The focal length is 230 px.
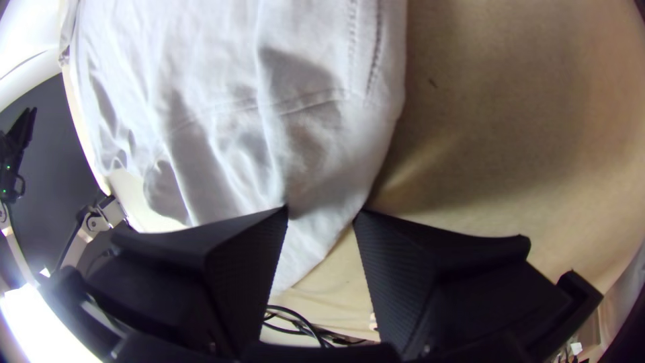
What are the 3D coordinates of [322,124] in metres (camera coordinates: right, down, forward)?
(0.001, -0.011, 0.085)

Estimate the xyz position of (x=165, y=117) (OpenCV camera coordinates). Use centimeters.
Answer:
(-10.3, -2.3, 12.7)

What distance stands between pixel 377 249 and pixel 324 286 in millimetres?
114

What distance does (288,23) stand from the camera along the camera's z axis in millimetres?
71

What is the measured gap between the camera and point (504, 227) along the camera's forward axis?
86mm

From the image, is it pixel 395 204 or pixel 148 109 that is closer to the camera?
pixel 395 204

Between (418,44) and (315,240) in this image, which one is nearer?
(418,44)

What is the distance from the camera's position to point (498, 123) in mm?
68

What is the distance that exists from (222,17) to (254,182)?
8.5 centimetres

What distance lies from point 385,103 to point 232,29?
0.075 metres

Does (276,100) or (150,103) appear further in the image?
(150,103)

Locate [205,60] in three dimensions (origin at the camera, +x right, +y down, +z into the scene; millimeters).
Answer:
(-59, -48, 102)

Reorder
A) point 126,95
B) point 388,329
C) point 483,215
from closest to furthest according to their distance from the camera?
point 388,329 → point 483,215 → point 126,95

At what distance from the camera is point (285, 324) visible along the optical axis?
267 millimetres

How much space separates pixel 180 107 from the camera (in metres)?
0.123

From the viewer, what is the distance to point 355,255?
131mm

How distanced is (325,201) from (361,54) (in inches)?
2.59

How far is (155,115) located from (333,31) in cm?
13.4

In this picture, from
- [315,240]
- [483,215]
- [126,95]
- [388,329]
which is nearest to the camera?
[388,329]

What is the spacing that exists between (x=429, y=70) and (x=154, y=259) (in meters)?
0.096

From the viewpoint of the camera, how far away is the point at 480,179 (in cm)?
8.1

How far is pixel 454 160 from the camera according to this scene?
0.083 meters

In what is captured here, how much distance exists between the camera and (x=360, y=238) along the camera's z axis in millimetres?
100
